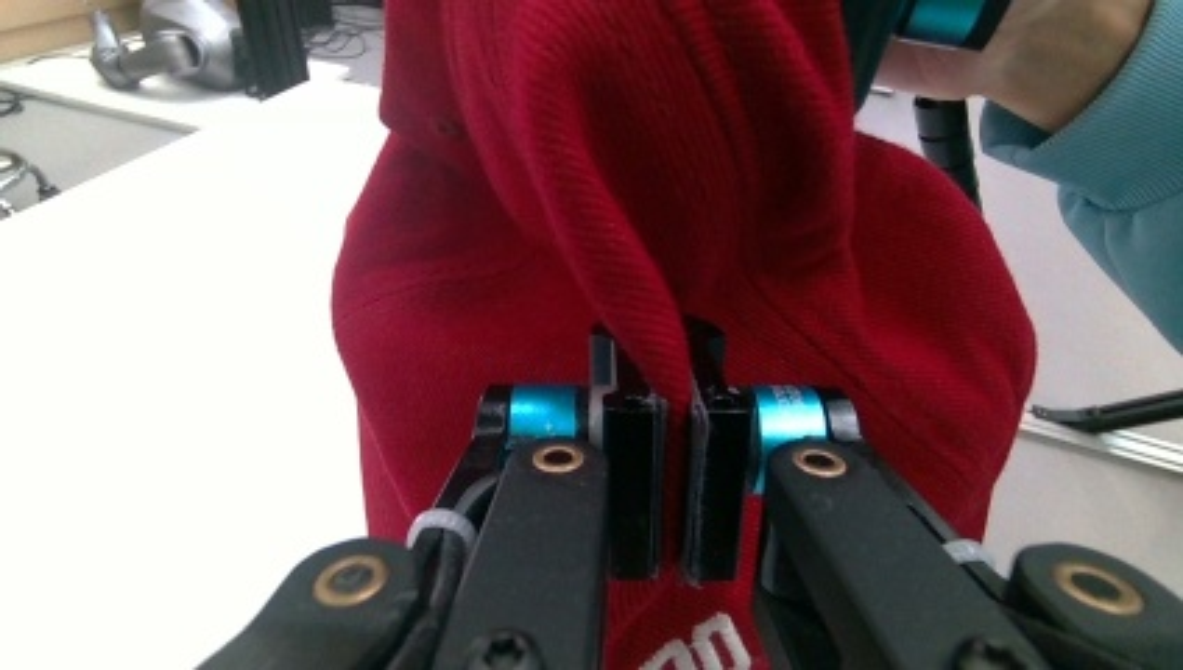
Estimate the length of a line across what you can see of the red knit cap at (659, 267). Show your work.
Real size ≈ 14.8 cm
Edge pixels: (338, 269), (1002, 266)
Size in pixels = sqrt((1002 - 338)^2 + (269 - 266)^2) = 664 px
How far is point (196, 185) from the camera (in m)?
0.414
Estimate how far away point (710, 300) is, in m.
0.118
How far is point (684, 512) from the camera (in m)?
0.090
